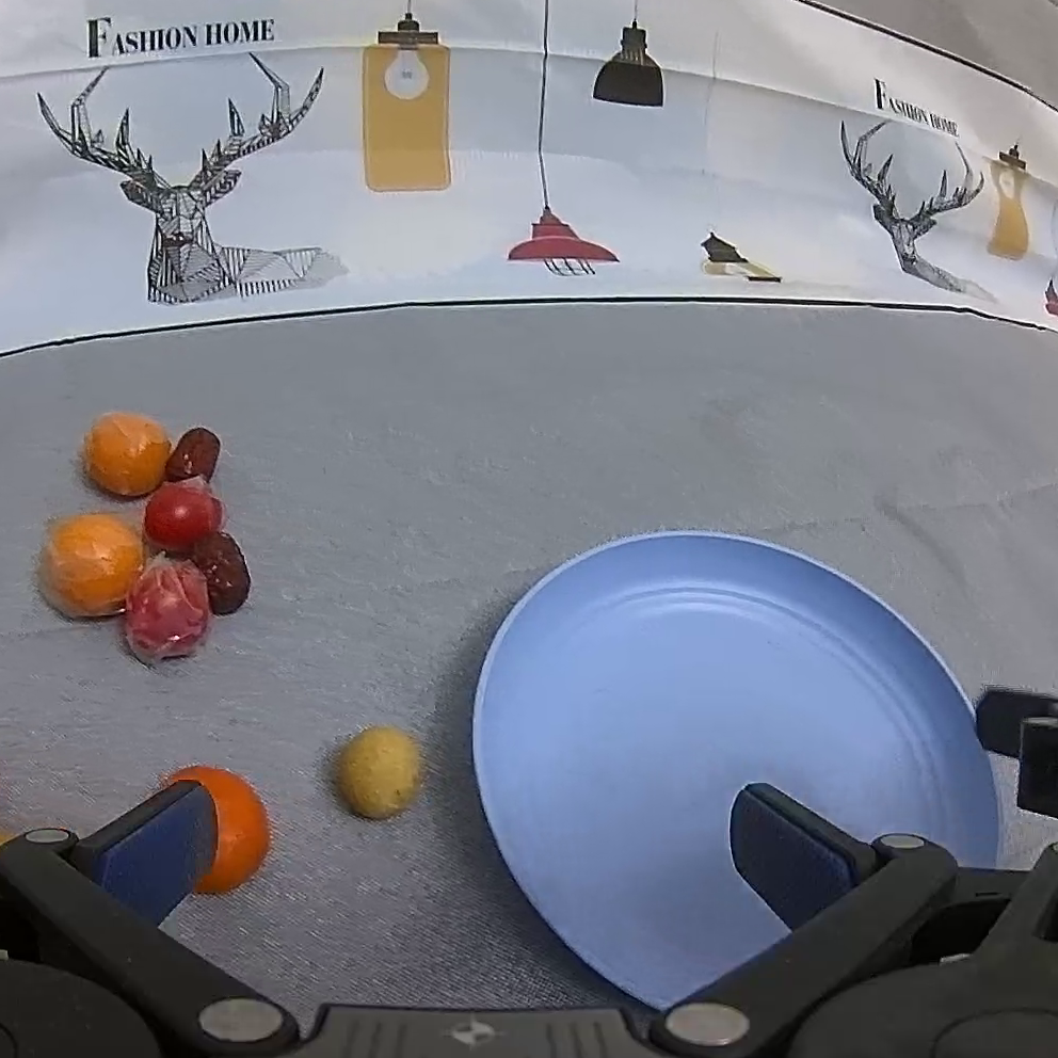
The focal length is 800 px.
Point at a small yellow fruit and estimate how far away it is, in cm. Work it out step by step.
Location: (381, 759)
Opposite edges: (378, 726), (378, 818)
Apparent size = 818 − 726 = 92 px
Actual size ≈ 2.9 cm
Distance from the camera = focal length × actual size ÷ apparent size = 800 × 2.9 ÷ 92 = 25.2 cm
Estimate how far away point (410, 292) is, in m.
0.457
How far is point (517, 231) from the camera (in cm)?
51.0
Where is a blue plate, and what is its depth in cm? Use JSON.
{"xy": [664, 673], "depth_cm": 29.2}
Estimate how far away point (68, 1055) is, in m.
0.050
